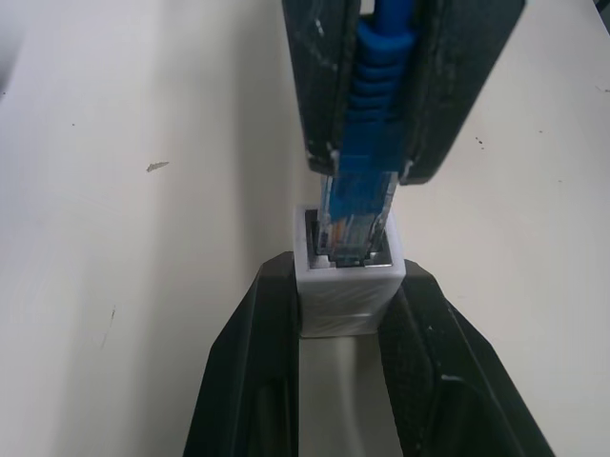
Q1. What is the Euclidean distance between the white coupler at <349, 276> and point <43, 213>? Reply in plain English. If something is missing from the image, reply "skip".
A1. approx 101 millimeters

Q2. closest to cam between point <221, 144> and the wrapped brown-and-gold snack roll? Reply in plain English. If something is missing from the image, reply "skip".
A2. skip

